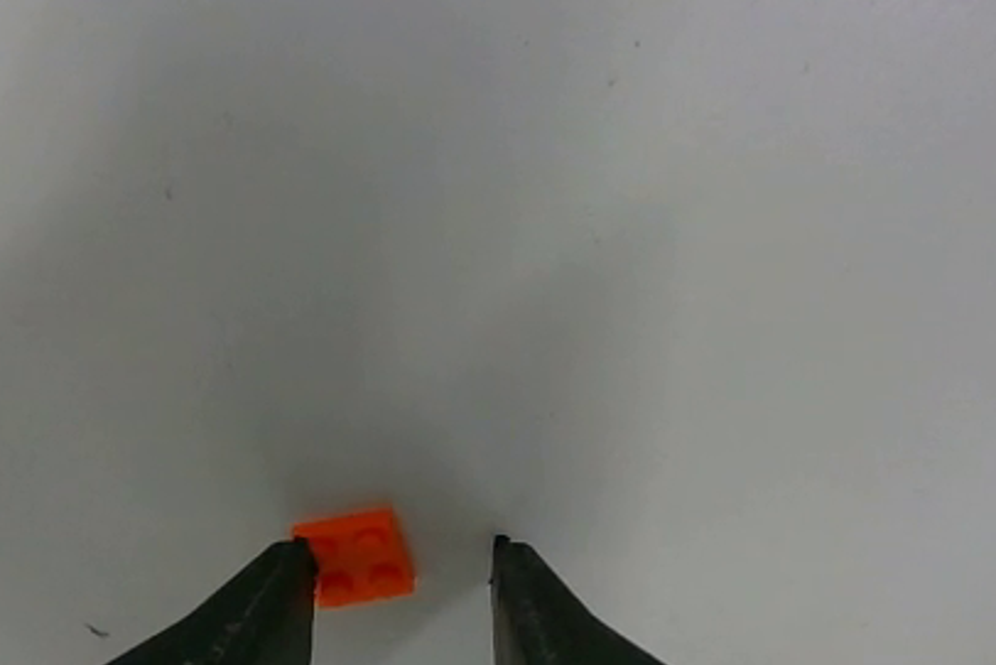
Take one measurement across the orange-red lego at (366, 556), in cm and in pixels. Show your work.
Real size ~ 1.4 cm
Edge pixels: (318, 565), (405, 549)
Size in pixels = sqrt((405 - 318)**2 + (565 - 549)**2) = 88 px
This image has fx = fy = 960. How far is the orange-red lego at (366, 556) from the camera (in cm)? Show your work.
Depth = focal length * real size / size in pixels = 960 * 1.4 / 88 = 15.3 cm
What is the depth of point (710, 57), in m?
0.107
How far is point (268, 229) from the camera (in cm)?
11.9
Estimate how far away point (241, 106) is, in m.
0.110
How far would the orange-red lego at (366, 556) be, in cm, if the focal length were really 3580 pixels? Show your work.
Depth = focal length * real size / size in pixels = 3580 * 1.4 / 88 = 57.0 cm
